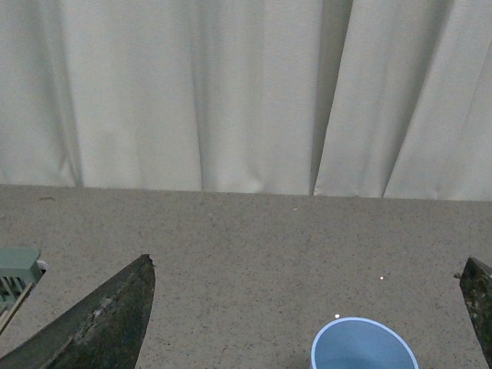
How far am I from the blue cup, measured at the fingertips? Roughly is fine. Tell me briefly.
Answer: About 265 millimeters from the blue cup.
